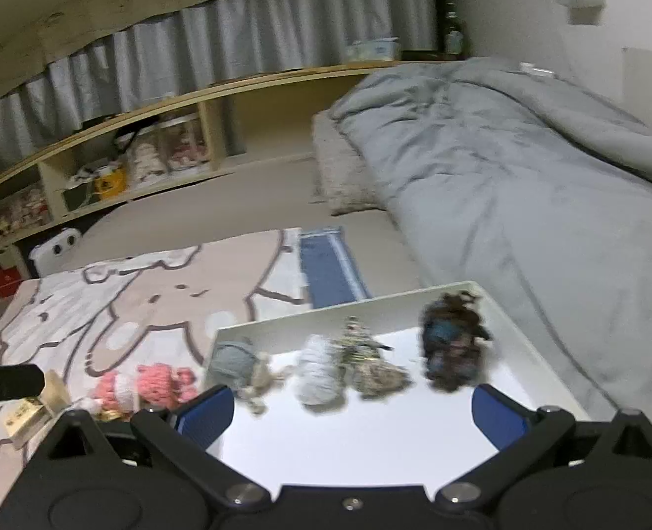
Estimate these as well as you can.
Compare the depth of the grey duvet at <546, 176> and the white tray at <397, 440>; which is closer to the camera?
Closer: the white tray
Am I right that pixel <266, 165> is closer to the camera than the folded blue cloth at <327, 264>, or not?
No.
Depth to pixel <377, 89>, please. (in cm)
79.5 cm, roughly.
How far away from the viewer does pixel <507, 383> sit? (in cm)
Estimated at 32.9 cm.
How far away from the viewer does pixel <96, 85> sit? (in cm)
Somewhere near 126.8 cm.
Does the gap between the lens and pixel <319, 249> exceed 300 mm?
Yes.
